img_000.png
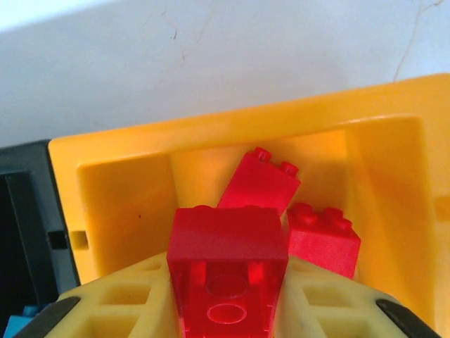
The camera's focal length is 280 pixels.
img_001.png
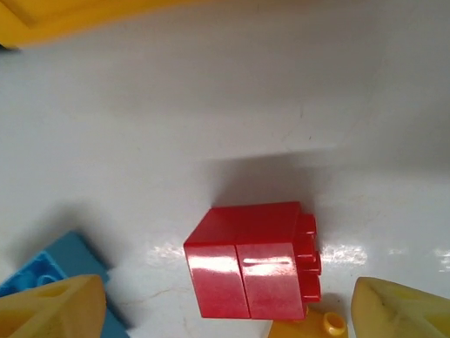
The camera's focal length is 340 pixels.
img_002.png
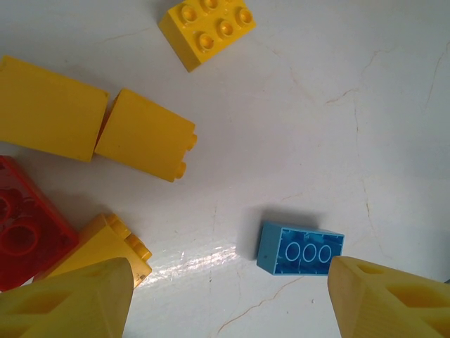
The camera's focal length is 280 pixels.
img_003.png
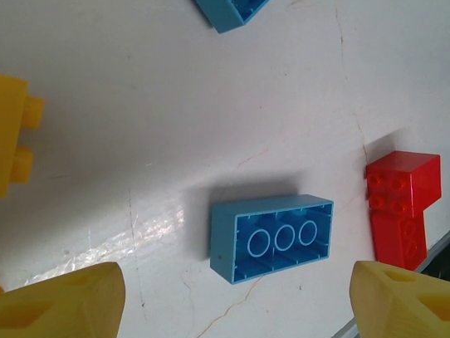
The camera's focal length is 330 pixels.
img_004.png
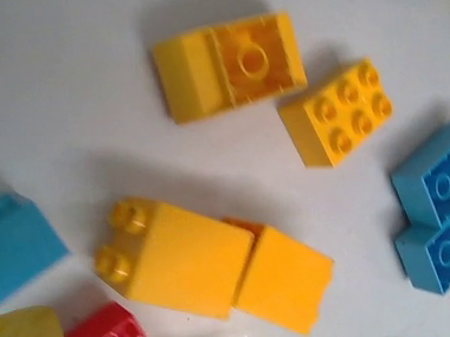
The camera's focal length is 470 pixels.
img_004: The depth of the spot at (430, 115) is 26.5 cm.
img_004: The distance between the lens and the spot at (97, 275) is 16.8 cm.
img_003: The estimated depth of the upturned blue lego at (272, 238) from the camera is 15.5 cm.
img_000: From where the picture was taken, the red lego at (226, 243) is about 7.5 cm away.
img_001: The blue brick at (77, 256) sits 16.3 cm from the camera.
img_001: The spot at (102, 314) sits 9.4 cm from the camera.
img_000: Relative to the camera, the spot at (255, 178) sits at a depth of 13.5 cm.
